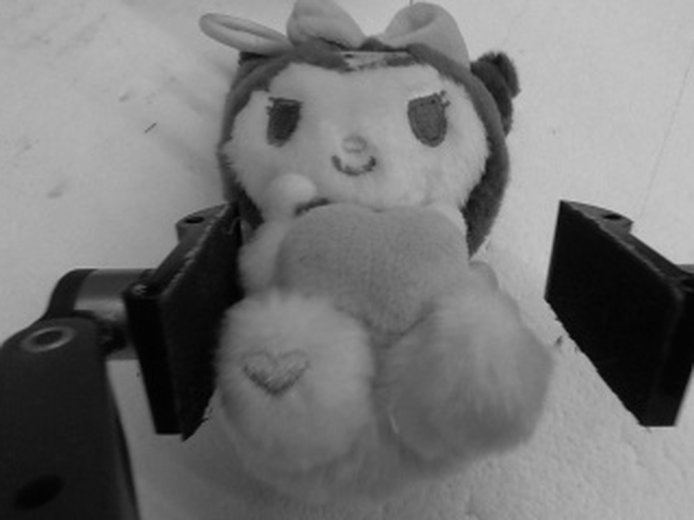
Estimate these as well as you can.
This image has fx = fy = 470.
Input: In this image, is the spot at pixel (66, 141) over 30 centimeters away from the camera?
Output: no
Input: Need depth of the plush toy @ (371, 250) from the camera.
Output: 7.7 centimeters
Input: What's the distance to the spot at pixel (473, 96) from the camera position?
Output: 9.8 centimeters
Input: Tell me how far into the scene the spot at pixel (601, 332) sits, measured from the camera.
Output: 9.0 centimeters
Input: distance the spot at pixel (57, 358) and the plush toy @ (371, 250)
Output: 4.7 centimeters
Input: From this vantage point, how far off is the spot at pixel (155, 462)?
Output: 10.6 centimeters
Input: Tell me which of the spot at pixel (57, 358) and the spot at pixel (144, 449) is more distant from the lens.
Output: the spot at pixel (144, 449)
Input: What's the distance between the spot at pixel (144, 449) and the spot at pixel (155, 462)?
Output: 0.4 centimeters
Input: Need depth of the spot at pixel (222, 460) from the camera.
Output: 10.8 centimeters
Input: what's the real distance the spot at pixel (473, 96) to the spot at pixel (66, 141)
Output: 11.6 centimeters
